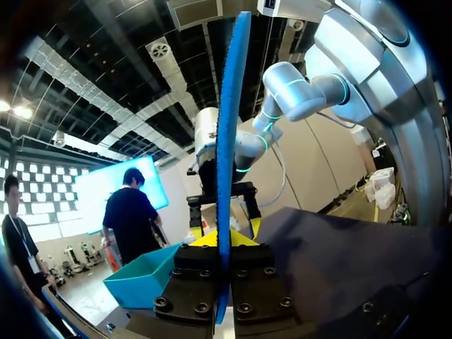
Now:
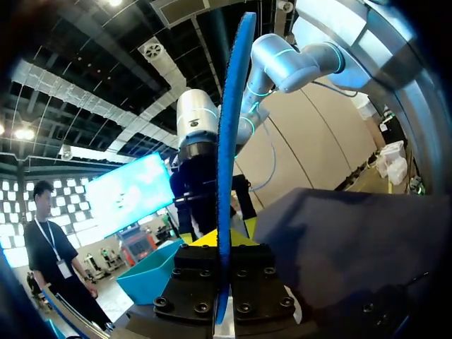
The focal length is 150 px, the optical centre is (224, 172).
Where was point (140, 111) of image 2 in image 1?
[138, 110]
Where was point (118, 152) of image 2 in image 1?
[109, 148]
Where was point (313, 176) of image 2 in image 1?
[301, 197]
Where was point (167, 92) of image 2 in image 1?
[167, 94]
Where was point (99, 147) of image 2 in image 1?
[92, 140]
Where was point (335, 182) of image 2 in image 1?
[321, 204]
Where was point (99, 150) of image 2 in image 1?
[91, 142]
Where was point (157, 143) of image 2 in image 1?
[149, 144]
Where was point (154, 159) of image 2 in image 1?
[147, 160]
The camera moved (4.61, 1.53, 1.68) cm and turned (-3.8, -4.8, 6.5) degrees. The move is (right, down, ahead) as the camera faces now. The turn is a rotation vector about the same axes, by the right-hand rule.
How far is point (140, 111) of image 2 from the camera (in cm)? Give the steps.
In image 1: (138, 110)
Lens distortion: too large to triangulate
Estimated depth: about 453.2 cm
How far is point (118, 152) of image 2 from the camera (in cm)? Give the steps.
In image 1: (109, 148)
Lens distortion: too large to triangulate
Estimated depth: about 554.9 cm
